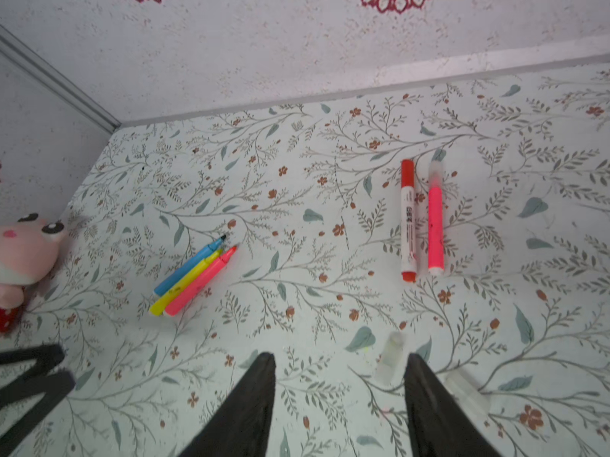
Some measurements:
[request] To put the red-and-white marker at pixel column 408, row 221 at the image centre by sliding the object itself, should it move left or right?
[reply] left
[request] Of the right or left border of the picture, which does the red-and-white marker at pixel column 408, row 221 sit nearer to?
[reply] right
